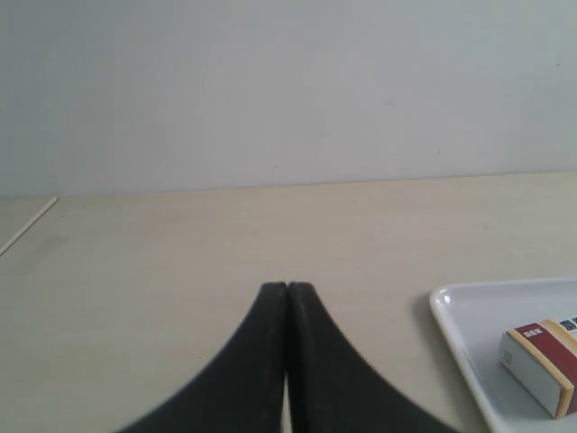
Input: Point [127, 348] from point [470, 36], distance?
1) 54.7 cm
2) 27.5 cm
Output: 1
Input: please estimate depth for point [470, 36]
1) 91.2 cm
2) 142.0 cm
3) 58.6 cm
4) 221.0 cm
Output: 3
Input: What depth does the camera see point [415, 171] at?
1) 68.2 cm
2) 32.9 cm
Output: 1
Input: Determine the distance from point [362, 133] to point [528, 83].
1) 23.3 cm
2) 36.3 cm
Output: 1
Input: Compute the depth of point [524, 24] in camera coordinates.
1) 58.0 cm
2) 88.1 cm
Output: 1
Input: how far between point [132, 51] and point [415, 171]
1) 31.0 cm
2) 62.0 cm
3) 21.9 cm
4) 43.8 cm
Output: 4
